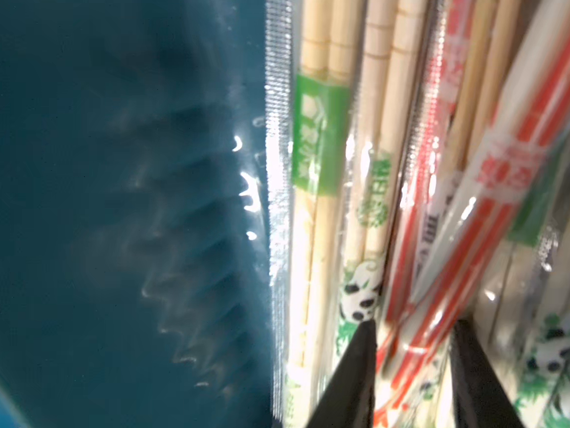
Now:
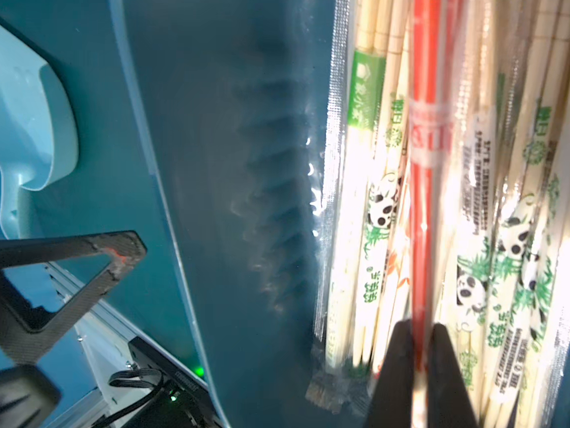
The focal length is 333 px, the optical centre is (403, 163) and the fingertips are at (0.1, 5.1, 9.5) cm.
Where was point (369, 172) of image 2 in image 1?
[334, 254]
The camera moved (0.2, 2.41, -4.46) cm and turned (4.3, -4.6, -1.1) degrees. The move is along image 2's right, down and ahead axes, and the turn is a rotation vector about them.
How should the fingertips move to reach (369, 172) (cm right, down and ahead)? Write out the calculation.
Same point in image 1: (334, 254)
Lens distortion: small
Corrected for the turn = (334, 254) rotated by (-4.3, 4.6, 1.1) degrees = (358, 279)
Parallax in y = 279 - 172 = 107 px
Pixels from centre = 279 - 163 = 116 px
Depth = (focal length · move down - pixels from centre · move ahead) / parallax = (333 · 2.41 - 116 · (-4.46)) / 107 = (802.53 - (-517.36)) / 107 = 1319.89 / 107 = 12.3 cm
Right of the camera = (x - centre x) · depth / focal length = (369 - 403) · 12.3 / 333 = -1.3 cm
Down from the camera = (y - centre y) · depth / focal length = (172 - 163) · 12.3 / 333 = 0.3 cm
From the fingertips = (right, down, depth) - fingertips = (-1.3, 0.3, 12.3) - (0.1, 5.1, 9.5) = (-1.4, -4.8, 2.8) cm
Is that point where the fingertips would close? no
